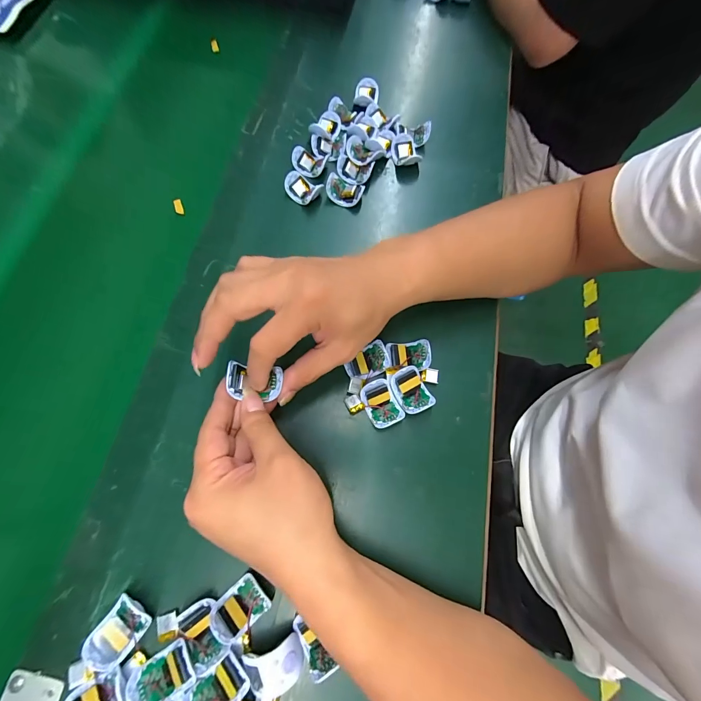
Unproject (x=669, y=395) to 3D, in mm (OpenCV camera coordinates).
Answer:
(218, 30, 233)

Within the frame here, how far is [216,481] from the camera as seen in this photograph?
20.7 cm

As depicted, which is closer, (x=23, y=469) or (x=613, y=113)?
(x=23, y=469)

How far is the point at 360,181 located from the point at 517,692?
0.46 m

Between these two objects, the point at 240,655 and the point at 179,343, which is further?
the point at 179,343

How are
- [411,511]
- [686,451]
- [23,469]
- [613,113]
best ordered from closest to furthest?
[686,451] < [411,511] < [23,469] < [613,113]

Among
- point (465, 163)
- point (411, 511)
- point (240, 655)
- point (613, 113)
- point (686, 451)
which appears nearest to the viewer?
point (686, 451)

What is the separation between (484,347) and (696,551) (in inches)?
8.12

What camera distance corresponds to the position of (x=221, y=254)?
373 mm

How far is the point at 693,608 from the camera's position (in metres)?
0.18

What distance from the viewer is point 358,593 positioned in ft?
0.66

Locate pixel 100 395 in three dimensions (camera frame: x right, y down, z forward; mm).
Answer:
(-441, 80, 604)

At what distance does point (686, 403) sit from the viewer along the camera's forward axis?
22.3 centimetres

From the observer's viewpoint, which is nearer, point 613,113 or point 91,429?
point 91,429

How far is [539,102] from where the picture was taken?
2.071 feet

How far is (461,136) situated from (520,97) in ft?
0.91

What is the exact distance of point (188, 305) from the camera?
0.35 meters

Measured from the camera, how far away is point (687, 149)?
0.796 ft

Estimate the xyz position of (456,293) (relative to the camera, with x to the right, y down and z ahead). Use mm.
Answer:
(101, -54, 323)

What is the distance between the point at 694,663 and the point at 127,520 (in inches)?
15.08

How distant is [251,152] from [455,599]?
0.51 metres

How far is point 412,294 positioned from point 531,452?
9.58 inches

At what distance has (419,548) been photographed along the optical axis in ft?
0.95
